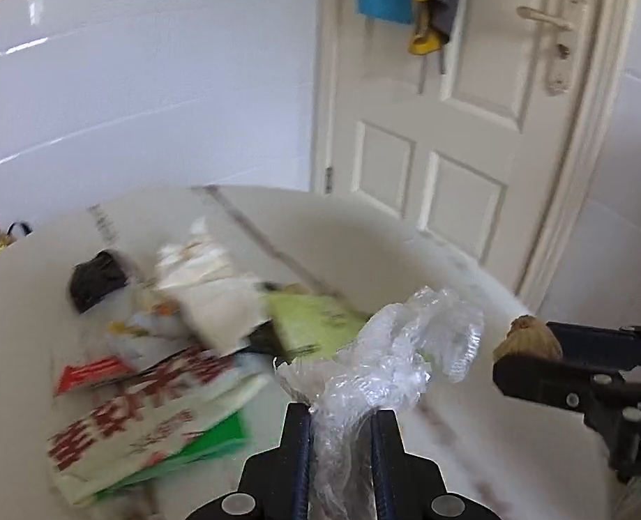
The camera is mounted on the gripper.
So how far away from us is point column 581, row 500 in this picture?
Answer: 8.1 in.
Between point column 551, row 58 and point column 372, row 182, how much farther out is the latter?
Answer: 26.0 in.
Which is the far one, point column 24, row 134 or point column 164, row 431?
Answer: Point column 24, row 134.
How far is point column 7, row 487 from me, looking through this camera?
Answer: 7.8 in.
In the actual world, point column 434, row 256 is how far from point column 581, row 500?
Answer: 10.4 in.
